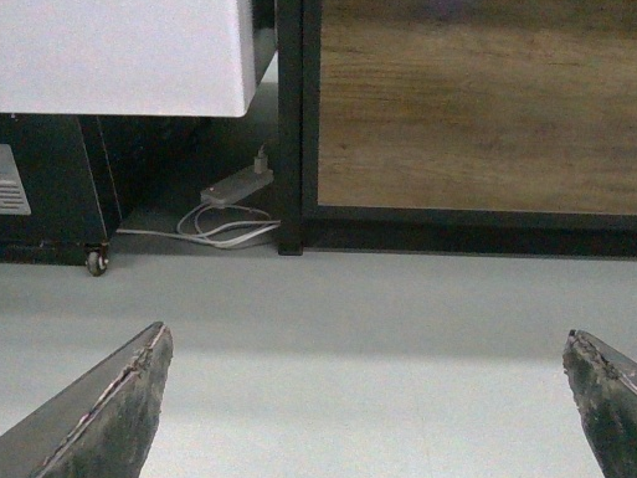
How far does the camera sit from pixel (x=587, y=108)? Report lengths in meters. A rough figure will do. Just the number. 0.84
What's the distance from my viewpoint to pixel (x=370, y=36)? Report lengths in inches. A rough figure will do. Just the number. 31
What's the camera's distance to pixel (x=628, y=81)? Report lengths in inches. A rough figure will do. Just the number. 32
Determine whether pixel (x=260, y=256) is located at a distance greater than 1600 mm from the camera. no
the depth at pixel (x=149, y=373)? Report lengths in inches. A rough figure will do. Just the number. 3
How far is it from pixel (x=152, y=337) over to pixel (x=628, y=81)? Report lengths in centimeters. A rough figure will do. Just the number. 95
